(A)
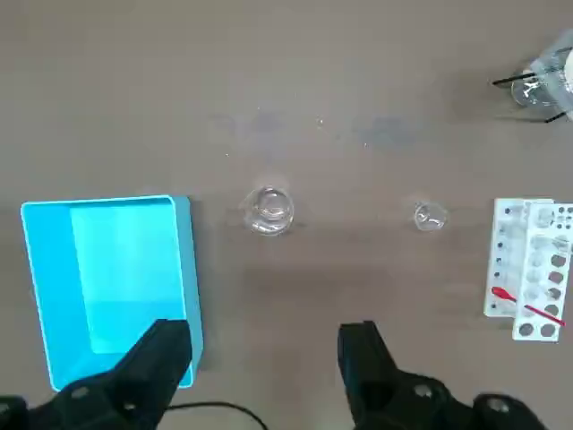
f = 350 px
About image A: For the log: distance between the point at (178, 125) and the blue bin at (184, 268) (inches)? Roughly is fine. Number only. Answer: 10
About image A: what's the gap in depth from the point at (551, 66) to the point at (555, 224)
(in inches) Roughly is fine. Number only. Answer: 3
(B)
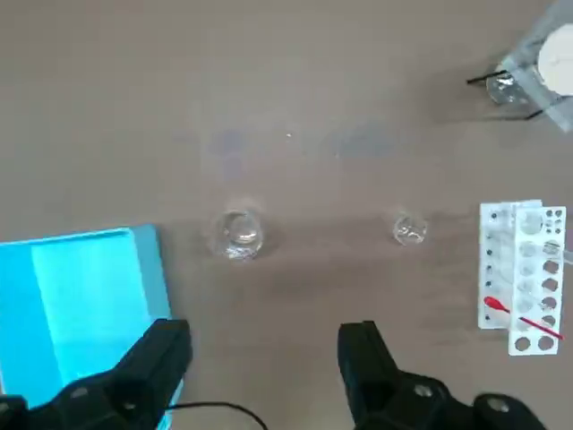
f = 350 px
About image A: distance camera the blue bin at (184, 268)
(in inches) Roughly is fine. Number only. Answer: 23
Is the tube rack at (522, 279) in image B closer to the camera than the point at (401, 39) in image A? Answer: yes
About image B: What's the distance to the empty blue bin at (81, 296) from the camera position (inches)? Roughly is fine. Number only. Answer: 24
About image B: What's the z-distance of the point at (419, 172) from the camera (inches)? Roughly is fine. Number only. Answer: 22
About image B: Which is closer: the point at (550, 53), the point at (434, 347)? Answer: point at (550, 53)
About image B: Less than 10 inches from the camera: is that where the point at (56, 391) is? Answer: no
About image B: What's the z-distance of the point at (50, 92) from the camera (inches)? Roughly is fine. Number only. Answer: 22
